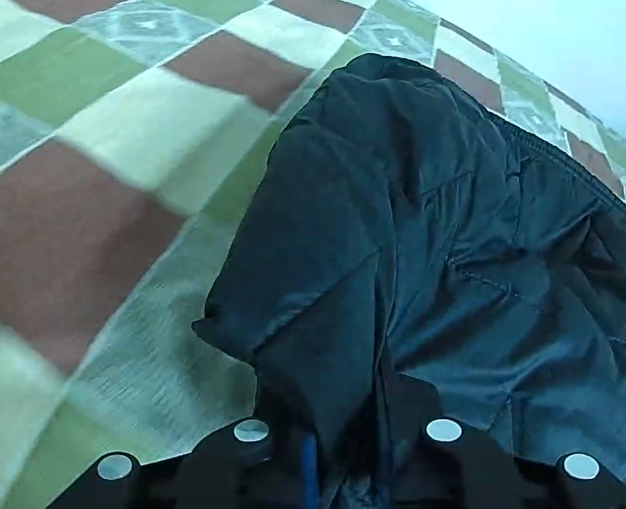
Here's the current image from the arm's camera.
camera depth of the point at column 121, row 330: 0.164 m
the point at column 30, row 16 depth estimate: 0.280 m
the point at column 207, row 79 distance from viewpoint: 0.297 m
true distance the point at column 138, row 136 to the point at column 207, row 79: 0.088 m
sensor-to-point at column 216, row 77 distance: 0.302 m
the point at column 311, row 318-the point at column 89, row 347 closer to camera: the point at column 311, row 318
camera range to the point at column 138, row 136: 0.236 m
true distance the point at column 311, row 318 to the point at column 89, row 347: 0.098 m
